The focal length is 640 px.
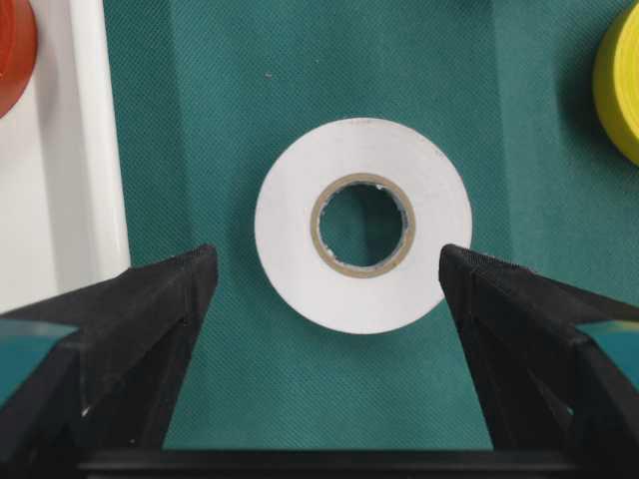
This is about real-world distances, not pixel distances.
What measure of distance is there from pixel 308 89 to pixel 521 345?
0.154 metres

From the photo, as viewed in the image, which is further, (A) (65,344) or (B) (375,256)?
(B) (375,256)

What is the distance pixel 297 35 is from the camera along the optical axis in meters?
0.241

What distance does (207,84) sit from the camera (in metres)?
0.242

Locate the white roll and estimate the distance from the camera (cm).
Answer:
(290, 225), 22.4 cm

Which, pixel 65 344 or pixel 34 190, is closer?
pixel 65 344

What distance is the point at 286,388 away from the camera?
24.1 centimetres

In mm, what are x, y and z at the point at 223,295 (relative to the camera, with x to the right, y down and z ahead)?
(-33, 23, 241)

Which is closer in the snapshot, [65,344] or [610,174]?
[65,344]

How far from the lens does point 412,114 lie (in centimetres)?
24.1

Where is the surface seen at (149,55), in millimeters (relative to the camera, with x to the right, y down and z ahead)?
(-61, -69, 242)

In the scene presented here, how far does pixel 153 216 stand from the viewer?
24.2 cm

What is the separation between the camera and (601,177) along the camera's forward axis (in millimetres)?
240

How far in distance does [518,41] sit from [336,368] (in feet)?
0.467

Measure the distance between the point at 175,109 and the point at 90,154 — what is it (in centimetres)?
5.3

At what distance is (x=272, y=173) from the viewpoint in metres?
0.224

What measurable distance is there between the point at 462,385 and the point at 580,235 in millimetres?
73

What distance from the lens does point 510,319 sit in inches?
4.60
